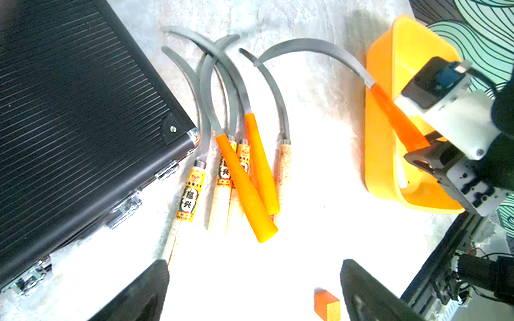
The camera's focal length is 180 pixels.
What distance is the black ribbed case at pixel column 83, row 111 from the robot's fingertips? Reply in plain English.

The gap is 7.8 in.

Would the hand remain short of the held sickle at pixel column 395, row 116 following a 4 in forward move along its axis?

yes

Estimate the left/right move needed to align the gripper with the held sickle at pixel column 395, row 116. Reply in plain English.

Just about 7.7 in right.

